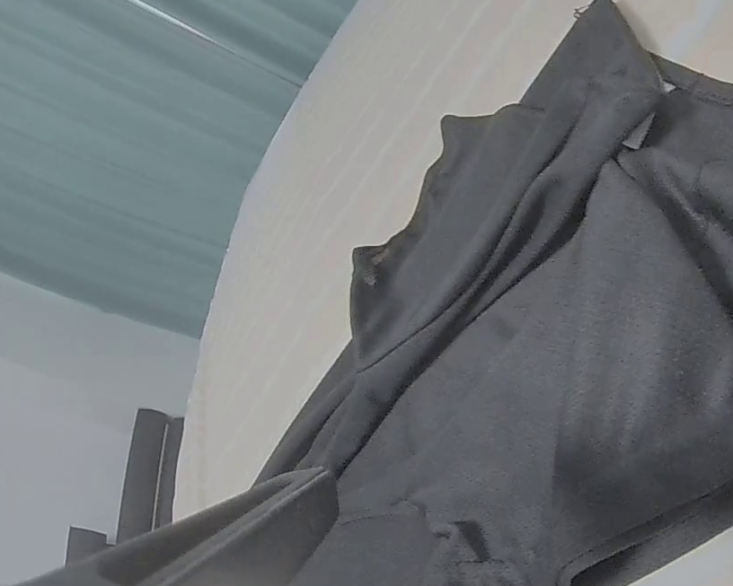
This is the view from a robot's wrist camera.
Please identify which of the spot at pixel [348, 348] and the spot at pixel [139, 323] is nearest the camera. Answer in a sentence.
When the spot at pixel [348, 348] and the spot at pixel [139, 323] are compared by distance to the camera, the closer is the spot at pixel [348, 348].
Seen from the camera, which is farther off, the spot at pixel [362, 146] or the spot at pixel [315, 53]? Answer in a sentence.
Of the spot at pixel [362, 146] and the spot at pixel [315, 53], the one with the larger depth is the spot at pixel [315, 53].
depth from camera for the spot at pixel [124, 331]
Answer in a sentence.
The depth at the spot at pixel [124, 331] is 250 cm.
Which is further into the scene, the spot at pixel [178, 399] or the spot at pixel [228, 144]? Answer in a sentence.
When the spot at pixel [178, 399] and the spot at pixel [228, 144] are compared by camera distance, the farther is the spot at pixel [178, 399].
